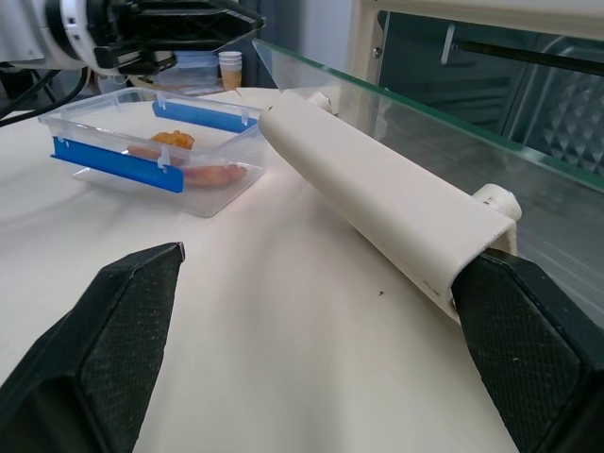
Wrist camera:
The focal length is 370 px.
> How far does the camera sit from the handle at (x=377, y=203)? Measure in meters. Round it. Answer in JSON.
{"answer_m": 0.12}
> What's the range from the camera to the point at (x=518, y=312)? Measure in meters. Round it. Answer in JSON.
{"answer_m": 0.07}
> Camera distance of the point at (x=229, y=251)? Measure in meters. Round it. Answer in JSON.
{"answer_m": 0.29}
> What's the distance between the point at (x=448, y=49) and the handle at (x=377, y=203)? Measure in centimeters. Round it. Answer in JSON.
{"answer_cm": 22}
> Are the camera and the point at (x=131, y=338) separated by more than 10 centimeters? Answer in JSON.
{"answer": false}
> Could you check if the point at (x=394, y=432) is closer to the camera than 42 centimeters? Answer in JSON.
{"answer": true}
